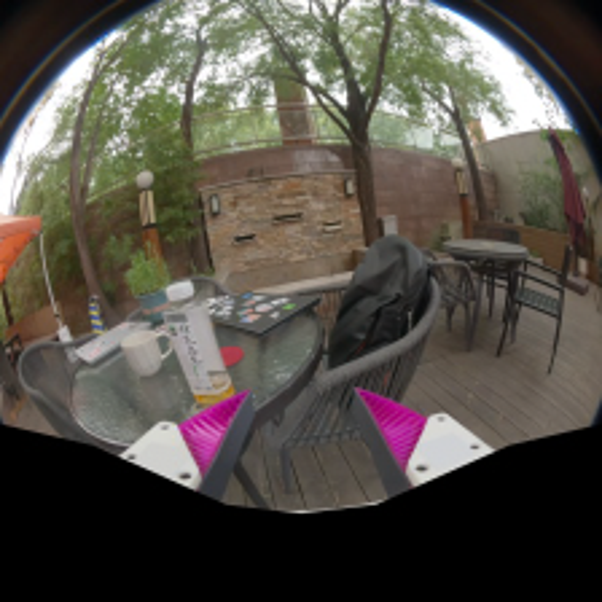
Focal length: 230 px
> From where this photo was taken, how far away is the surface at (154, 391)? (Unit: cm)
36 centimeters
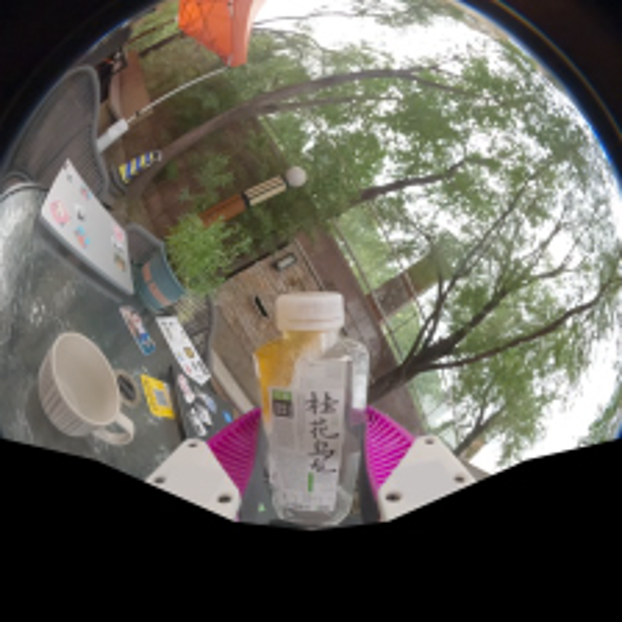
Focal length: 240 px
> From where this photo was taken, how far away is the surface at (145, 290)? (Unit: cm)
46 centimeters
